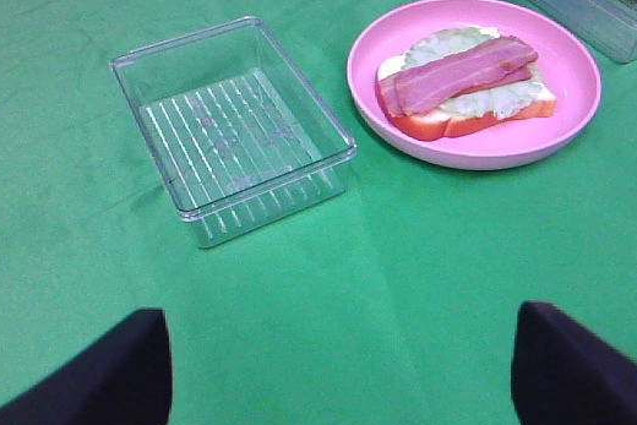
fingertip-to-sandwich @ column 462, row 81 lateral offset (cm; count right as positive) ... 11
the plate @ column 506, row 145 offset left or right of the jaws (cm; positive means right) ... 14
forward gap from fingertips along the approach axis to the plate (cm) ... 37
